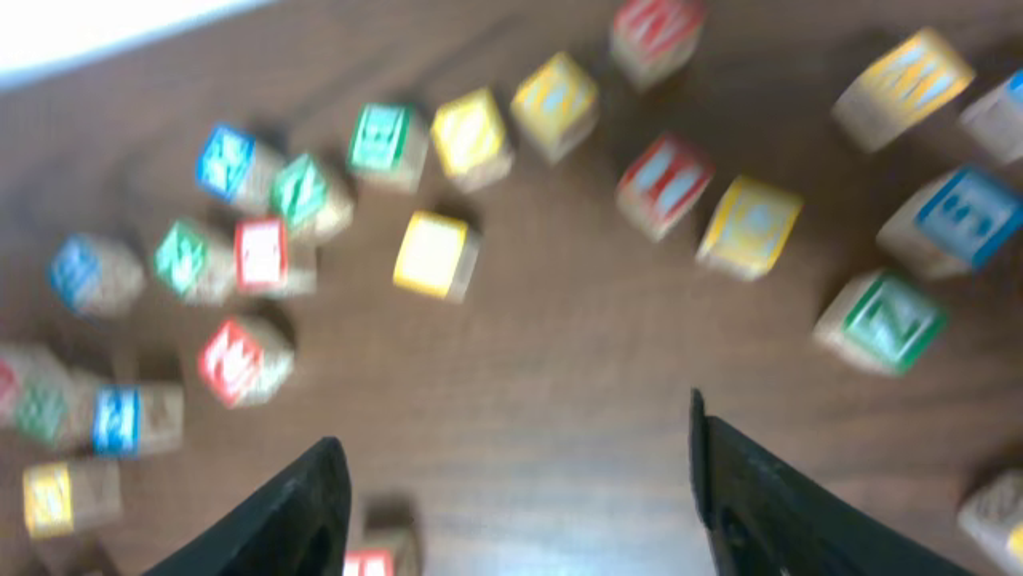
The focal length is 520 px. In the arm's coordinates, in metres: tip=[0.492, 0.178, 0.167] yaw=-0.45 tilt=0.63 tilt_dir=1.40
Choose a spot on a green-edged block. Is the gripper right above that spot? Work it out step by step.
Green-edged block: at (892, 322)
Going straight down, the gripper lands at: (577, 415)
Error right in the image ~ 0.132 m
Error up in the image ~ 0.040 m
Image right, in the arm's axes = (cos(yaw), sin(yaw)) = (cos(-0.45), sin(-0.45)) = (0.900, -0.435)
Image up, in the arm's axes = (-sin(yaw), cos(yaw)) = (0.435, 0.900)
Move = error right * image right + error up * image up = 0.132 * (0.900, -0.435) + 0.040 * (0.435, 0.900) = (0.136, -0.021) m
Target = tip + move = (0.492, 0.178) + (0.136, -0.021) = (0.628, 0.157) m
Distance to move = sqrt(0.136**2 + (-0.021)**2) = 0.138 m
Lined up (within 0.02 m)? 0.138 >= 0.02, so no
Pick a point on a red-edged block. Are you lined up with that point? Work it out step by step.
Red-edged block: at (232, 352)
Going straight down, the gripper lands at: (577, 415)
Error right in the image ~ -0.174 m
Error up in the image ~ 0.030 m
Image right, in the arm's axes = (cos(yaw), sin(yaw)) = (cos(-0.45), sin(-0.45)) = (0.900, -0.435)
Image up, in the arm's axes = (-sin(yaw), cos(yaw)) = (0.435, 0.900)
Move = error right * image right + error up * image up = -0.174 * (0.900, -0.435) + 0.030 * (0.435, 0.900) = (-0.144, 0.103) m
Target = tip + move = (0.492, 0.178) + (-0.144, 0.103) = (0.348, 0.281) m
Distance to move = sqrt((-0.144)**2 + 0.103**2) = 0.177 m
Lined up (within 0.02 m)? 0.177 >= 0.02, so no
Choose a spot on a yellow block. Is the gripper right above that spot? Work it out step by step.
Yellow block: at (467, 130)
Going straight down, the gripper lands at: (577, 415)
Error right in the image ~ -0.048 m
Error up in the image ~ 0.138 m
Image right, in the arm's axes = (cos(yaw), sin(yaw)) = (cos(-0.45), sin(-0.45)) = (0.900, -0.435)
Image up, in the arm's axes = (-sin(yaw), cos(yaw)) = (0.435, 0.900)
Move = error right * image right + error up * image up = -0.048 * (0.900, -0.435) + 0.138 * (0.435, 0.900) = (0.017, 0.145) m
Target = tip + move = (0.492, 0.178) + (0.017, 0.145) = (0.509, 0.323) m
Distance to move = sqrt(0.017**2 + 0.145**2) = 0.146 m
Lined up (within 0.02 m)? 0.146 >= 0.02, so no
